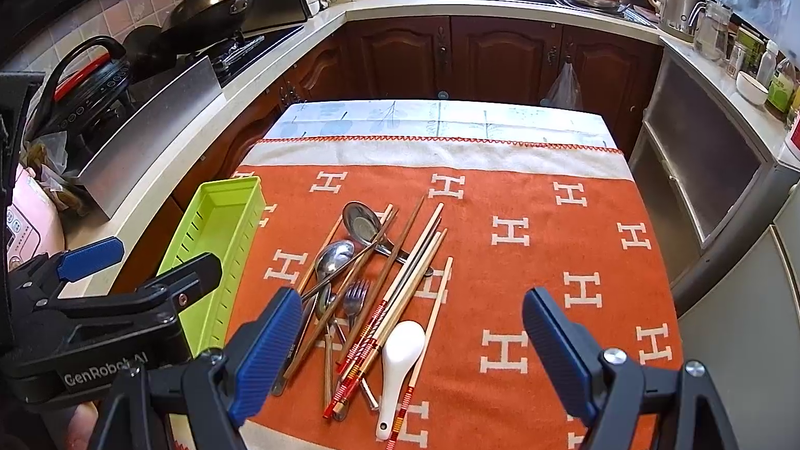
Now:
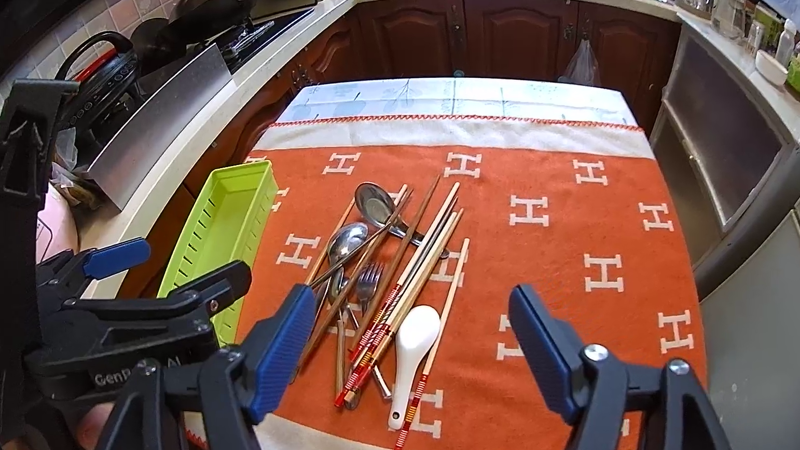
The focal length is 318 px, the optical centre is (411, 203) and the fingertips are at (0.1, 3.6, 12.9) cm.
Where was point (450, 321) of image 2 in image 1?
[435, 336]
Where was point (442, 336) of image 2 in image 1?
[427, 350]
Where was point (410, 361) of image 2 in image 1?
[396, 374]
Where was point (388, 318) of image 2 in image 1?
[375, 333]
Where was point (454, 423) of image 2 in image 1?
[440, 433]
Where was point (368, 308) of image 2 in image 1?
[355, 323]
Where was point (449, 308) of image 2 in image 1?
[433, 324]
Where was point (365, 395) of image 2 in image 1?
[353, 407]
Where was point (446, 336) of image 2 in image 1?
[431, 350]
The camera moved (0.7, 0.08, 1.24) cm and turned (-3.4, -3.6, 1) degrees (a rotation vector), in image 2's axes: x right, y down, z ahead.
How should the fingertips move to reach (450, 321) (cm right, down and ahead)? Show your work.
Same point in image 1: (435, 336)
Lens distortion: small
Corrected for the turn = (435, 336) rotated by (3.4, 3.6, -1) degrees = (457, 315)
Parallax in x = 457 - 450 = 7 px, too small to triangulate
Estimated depth ≈ 28.4 cm
Right of the camera ≈ 3.7 cm
Down from the camera ≈ 11.1 cm
Offset = (right, down, depth) - fingertips = (3.7, 11.1, 28.4) - (0.1, 3.6, 12.9) = (3.6, 7.5, 15.5) cm
Between the fingers? no
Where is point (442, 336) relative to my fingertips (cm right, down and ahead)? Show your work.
Same point in image 1: (427, 350)
Lens distortion: small
Corrected for the turn = (427, 350) rotated by (3.4, 3.6, -1) degrees = (449, 328)
Parallax in y = 328 - 336 = -8 px, too small to triangulate
Estimated depth ≈ 27.6 cm
Right of the camera ≈ 2.8 cm
Down from the camera ≈ 12.3 cm
Offset = (right, down, depth) - fingertips = (2.8, 12.3, 27.6) - (0.1, 3.6, 12.9) = (2.7, 8.7, 14.7) cm
Between the fingers? no
